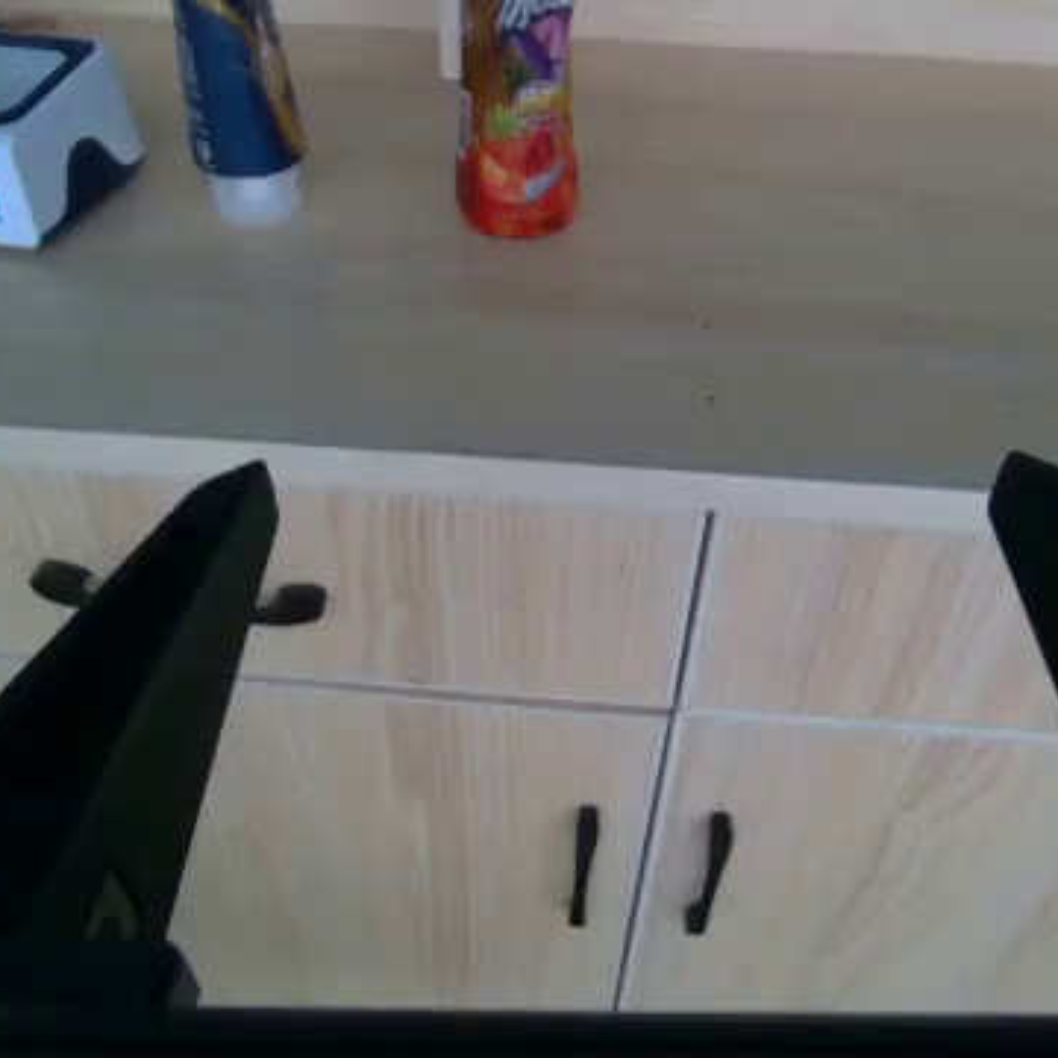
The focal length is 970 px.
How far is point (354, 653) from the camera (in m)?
0.47
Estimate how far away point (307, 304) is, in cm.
45.4
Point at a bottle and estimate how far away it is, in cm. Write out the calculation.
Pixel: (518, 166)
Opposite edges: (462, 119), (571, 119)
Size in the image = 571 − 462 = 109 px
Real size ≈ 5.2 cm
Distance = focal length × real size ÷ size in the image = 970 × 5.2 ÷ 109 = 46.3 cm
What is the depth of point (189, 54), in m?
0.44
